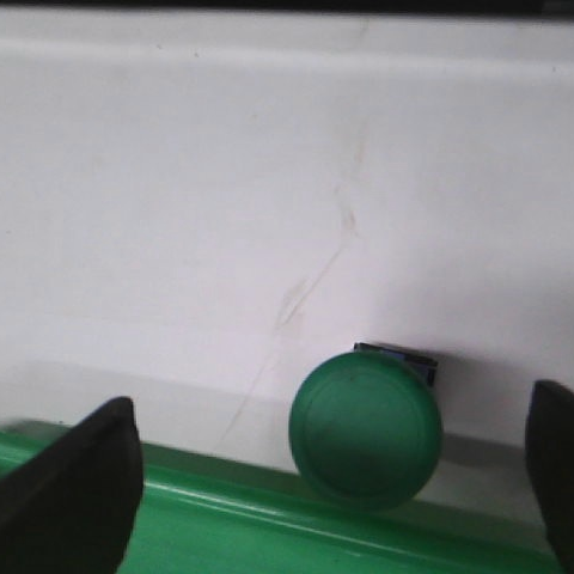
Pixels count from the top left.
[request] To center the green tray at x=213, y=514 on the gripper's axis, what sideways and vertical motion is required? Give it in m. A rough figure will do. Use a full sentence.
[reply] Move the gripper 0.04 metres to the left and 0.08 metres down.
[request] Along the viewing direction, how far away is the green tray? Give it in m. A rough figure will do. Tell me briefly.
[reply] About 0.20 metres.
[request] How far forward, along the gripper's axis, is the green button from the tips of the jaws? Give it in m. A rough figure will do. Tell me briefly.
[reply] 0.03 metres more.
